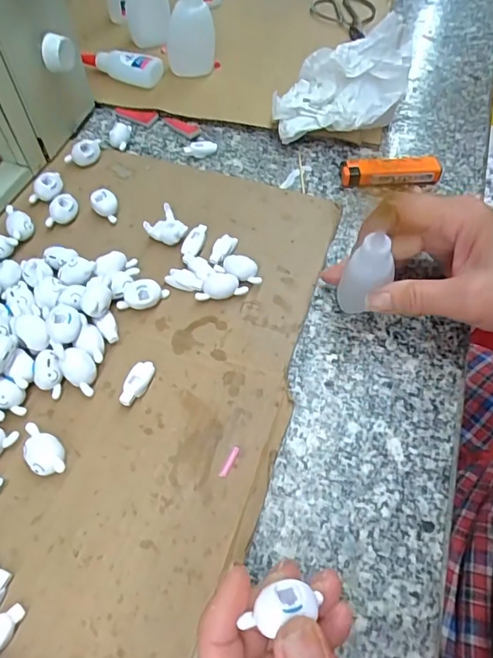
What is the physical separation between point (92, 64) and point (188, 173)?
17.7 cm

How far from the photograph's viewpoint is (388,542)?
0.241 meters

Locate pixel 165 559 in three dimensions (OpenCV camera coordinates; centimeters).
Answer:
(-4.1, 11.5, 23.4)

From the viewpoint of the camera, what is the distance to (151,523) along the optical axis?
24.3 cm

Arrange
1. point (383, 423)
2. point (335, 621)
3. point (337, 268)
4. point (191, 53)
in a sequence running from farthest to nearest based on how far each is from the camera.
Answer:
1. point (191, 53)
2. point (337, 268)
3. point (383, 423)
4. point (335, 621)

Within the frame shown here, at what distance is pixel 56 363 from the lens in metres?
0.275

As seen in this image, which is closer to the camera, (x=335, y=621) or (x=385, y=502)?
(x=335, y=621)

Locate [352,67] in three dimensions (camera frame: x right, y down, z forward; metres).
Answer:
(0.092, -0.228, 0.409)

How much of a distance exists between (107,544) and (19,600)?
45 millimetres

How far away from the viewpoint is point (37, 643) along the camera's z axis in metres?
0.214

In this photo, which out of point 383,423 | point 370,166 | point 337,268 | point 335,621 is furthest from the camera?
point 370,166

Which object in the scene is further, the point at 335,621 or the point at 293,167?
the point at 293,167

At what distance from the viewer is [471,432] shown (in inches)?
15.26

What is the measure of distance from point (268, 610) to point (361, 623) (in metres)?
0.078

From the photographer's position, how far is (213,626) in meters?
0.168

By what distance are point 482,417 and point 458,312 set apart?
16.3 centimetres

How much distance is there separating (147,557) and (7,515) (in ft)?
0.257

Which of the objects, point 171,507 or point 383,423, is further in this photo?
point 383,423

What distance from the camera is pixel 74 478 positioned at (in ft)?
0.841

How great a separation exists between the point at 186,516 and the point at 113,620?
56 mm

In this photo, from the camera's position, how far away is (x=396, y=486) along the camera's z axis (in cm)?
25.6

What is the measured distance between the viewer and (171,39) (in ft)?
1.472

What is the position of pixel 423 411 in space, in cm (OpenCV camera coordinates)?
(10.6, 4.9, 28.1)
